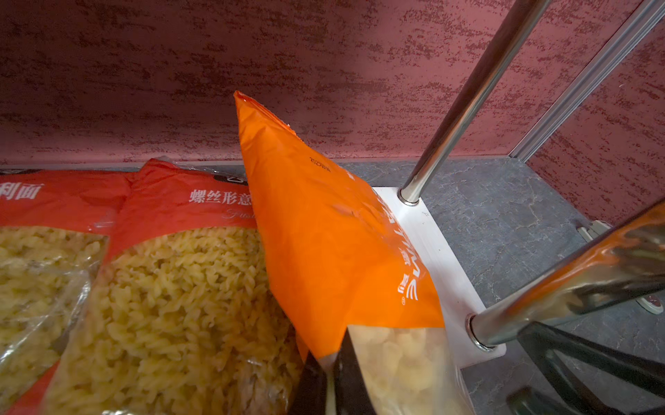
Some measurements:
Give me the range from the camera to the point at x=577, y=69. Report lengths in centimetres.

50.4 centimetres

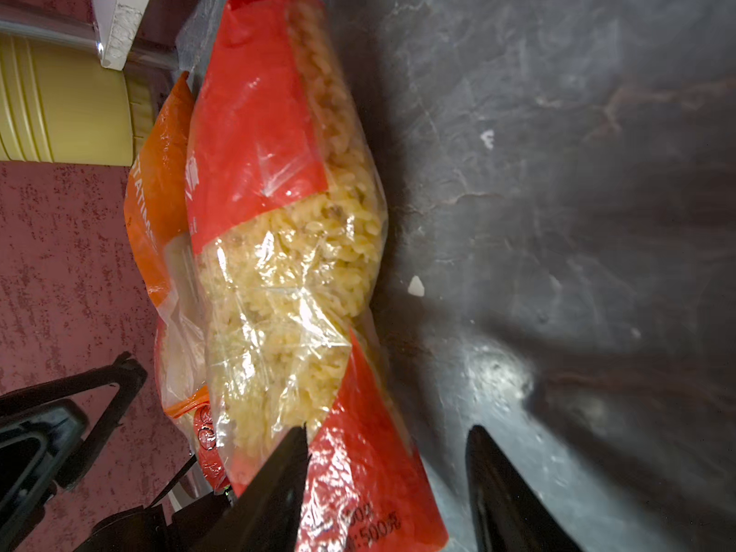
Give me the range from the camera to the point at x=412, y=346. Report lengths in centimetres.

13.8 centimetres

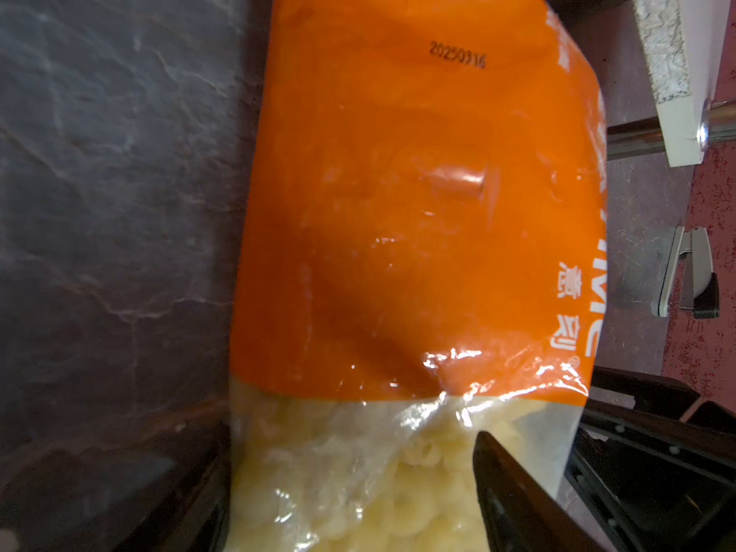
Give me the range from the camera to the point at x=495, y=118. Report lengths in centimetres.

9.6 centimetres

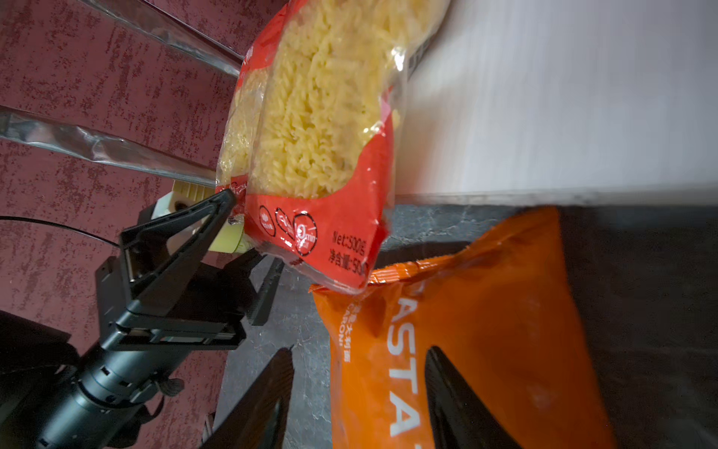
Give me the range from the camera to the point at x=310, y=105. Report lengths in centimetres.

14.6 centimetres

